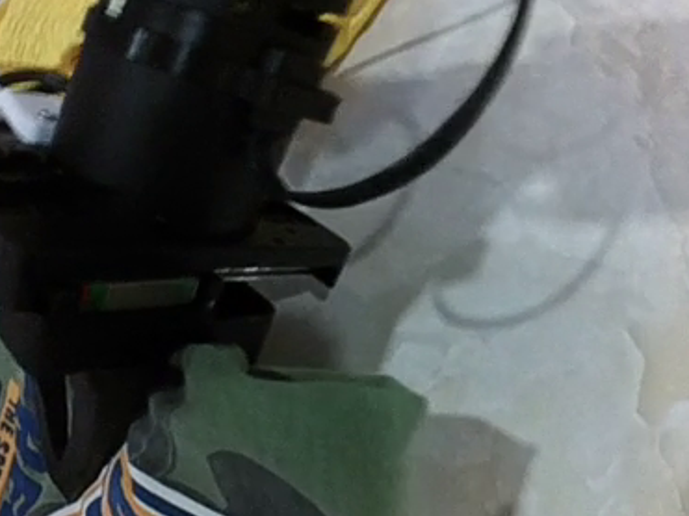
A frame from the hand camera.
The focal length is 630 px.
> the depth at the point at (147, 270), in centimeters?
Roughly 12.4cm from the viewpoint.
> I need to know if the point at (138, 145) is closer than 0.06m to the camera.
no
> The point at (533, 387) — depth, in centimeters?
It's about 17.4cm away.
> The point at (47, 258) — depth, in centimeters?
Roughly 10.6cm from the viewpoint.
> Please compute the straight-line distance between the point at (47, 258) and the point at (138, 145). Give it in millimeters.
33mm or so.
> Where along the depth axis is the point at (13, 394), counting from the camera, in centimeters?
The depth is 19.8cm.
